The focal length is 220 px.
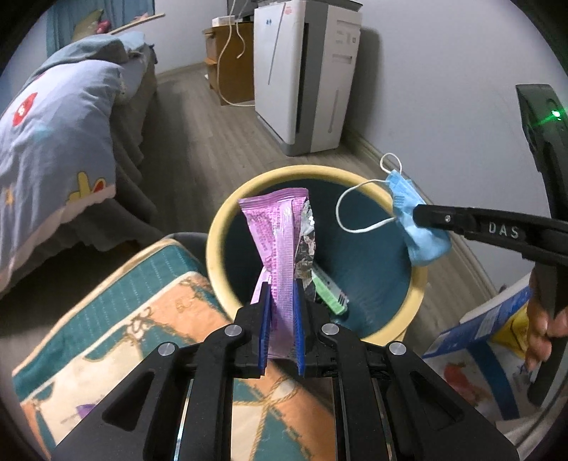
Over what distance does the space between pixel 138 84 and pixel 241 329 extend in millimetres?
838

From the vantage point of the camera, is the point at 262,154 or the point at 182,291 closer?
the point at 182,291

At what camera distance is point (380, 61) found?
49.6 centimetres

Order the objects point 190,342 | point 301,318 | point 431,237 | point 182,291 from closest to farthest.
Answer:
1. point 301,318
2. point 431,237
3. point 190,342
4. point 182,291

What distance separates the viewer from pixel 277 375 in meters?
0.180

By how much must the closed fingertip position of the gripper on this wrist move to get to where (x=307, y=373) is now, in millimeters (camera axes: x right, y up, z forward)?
(8, -13, -66)

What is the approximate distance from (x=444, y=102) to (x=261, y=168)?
2.033ft

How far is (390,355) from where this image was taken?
6.1 centimetres

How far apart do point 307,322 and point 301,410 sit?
5.91 inches

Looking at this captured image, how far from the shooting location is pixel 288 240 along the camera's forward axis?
0.362 feet

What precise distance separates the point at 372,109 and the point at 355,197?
21.43 inches

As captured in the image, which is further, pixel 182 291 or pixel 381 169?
pixel 381 169

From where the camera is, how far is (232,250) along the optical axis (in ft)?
0.844

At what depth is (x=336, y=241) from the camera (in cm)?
39.9

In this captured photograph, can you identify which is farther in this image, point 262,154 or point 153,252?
point 262,154

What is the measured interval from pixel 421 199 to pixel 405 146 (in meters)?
0.560

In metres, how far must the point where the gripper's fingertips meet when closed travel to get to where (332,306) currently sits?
0.286

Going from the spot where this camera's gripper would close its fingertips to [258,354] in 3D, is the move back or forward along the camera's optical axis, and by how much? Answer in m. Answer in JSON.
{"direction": "back", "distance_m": 0.062}

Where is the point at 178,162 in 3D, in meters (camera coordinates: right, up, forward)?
(-0.410, 0.278, 0.740)

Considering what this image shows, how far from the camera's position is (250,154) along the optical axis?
2.529 feet

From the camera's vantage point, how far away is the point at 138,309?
8.05 inches

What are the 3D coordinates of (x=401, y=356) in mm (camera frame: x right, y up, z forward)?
(41, -42, 59)

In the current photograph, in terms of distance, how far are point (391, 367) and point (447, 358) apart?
0.442m

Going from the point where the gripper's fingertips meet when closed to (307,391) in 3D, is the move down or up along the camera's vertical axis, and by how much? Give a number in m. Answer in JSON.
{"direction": "down", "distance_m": 0.124}

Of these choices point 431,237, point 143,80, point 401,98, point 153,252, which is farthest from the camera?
point 143,80

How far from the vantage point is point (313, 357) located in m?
0.067

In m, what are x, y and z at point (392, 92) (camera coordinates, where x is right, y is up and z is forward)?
(0.346, 0.454, 0.525)
